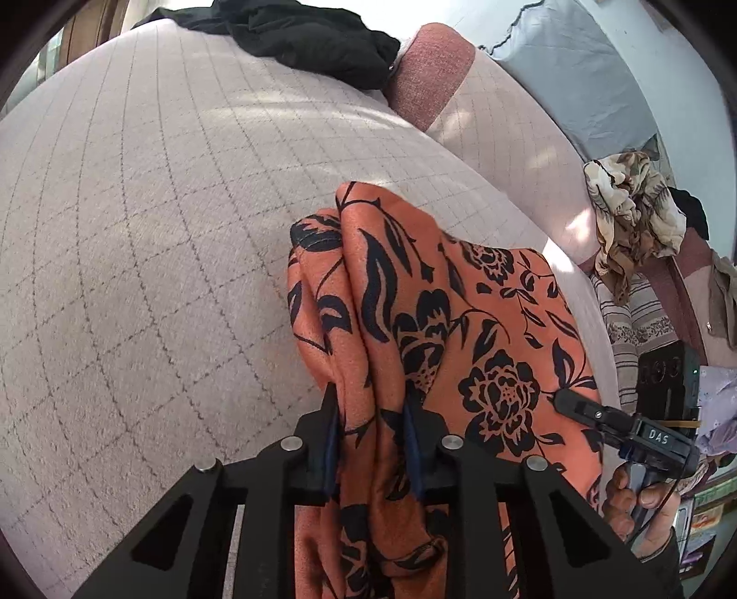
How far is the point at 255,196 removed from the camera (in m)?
0.155

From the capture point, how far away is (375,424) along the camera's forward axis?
3.92 inches

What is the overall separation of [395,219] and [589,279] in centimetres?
87.0

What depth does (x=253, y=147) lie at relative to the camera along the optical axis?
0.554ft

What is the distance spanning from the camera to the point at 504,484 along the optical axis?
0.209 feet

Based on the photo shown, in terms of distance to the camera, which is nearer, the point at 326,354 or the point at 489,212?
the point at 326,354

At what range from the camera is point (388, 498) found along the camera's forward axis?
97mm

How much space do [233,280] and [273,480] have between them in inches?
3.97

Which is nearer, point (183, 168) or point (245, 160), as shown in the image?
point (183, 168)

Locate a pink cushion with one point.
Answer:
[428, 69]

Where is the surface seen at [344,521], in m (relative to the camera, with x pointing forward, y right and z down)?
(0.086, -0.008, 0.078)

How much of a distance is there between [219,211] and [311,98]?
0.197 metres

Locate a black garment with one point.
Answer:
(318,41)

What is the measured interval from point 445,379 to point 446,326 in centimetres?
2.9

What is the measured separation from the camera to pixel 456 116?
0.403 metres

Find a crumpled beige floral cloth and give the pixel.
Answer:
(631, 216)

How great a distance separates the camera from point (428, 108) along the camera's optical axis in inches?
15.58

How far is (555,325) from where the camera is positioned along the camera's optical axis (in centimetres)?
23.2

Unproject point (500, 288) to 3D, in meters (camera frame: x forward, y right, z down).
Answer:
(0.223, 0.115, -0.023)

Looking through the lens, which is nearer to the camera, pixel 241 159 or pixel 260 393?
pixel 260 393

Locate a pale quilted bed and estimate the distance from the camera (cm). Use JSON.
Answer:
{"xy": [137, 230], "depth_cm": 10.7}
